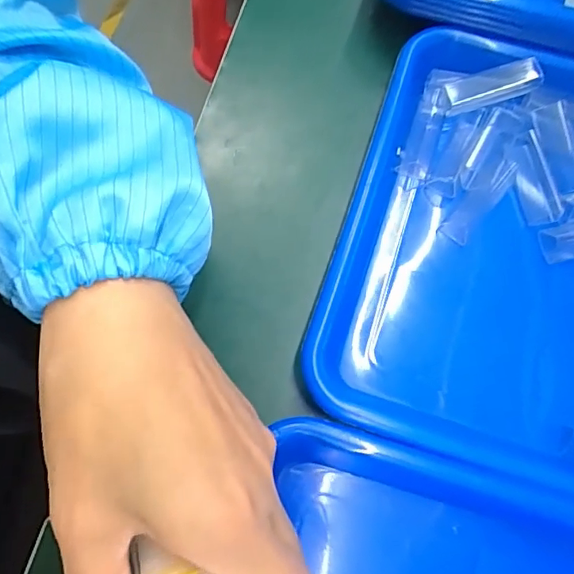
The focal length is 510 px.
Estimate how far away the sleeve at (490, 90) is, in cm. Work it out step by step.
Opposite edges: (437, 104), (542, 72)
True size ≈ 6.6 cm
Apparent size = √((542 - 437)² + (104 - 72)²) = 110 px
Depth = focal length × true size / apparent size = 510 × 6.6 / 110 = 30.6 cm
